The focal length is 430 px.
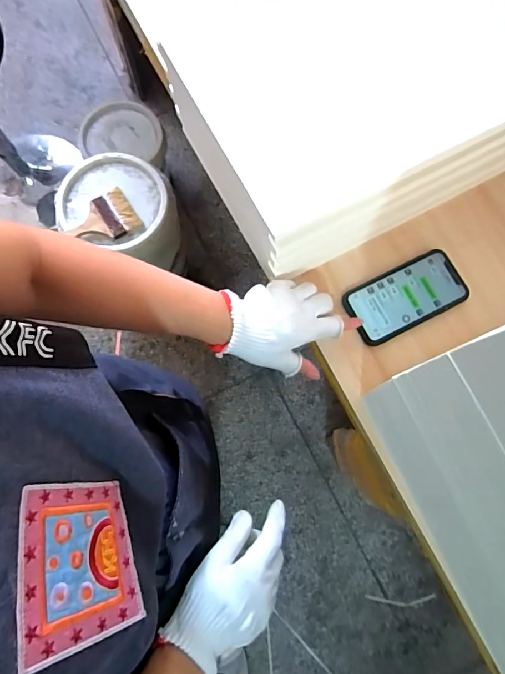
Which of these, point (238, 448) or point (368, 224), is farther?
point (238, 448)

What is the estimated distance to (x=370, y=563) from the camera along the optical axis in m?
1.23

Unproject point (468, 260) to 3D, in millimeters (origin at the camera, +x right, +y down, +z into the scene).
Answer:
(278, -98, 551)

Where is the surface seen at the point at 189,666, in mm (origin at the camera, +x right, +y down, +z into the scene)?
(-54, 281, 365)

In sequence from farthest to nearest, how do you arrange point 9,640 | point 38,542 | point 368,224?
point 368,224 > point 38,542 > point 9,640

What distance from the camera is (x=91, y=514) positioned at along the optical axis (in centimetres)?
25.0

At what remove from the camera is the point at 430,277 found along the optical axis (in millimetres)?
543

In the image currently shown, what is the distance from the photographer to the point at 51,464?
233 mm

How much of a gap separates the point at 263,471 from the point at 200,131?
3.303ft

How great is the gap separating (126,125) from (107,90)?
401 millimetres

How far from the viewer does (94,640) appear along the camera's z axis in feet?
0.73

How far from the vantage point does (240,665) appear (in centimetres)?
129.6

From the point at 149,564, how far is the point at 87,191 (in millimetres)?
866

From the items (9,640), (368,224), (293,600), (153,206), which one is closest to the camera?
(9,640)

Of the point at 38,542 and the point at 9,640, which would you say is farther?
the point at 38,542

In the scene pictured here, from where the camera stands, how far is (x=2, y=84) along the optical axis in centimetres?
154.8

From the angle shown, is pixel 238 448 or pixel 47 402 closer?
pixel 47 402

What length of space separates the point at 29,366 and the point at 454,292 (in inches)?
19.34

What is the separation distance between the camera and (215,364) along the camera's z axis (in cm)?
133.8

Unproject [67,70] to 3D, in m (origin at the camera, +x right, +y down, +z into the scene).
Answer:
(-0.673, -0.969, 1.557)

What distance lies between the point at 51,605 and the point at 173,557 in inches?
7.45

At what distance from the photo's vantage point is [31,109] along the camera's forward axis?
1.53 meters
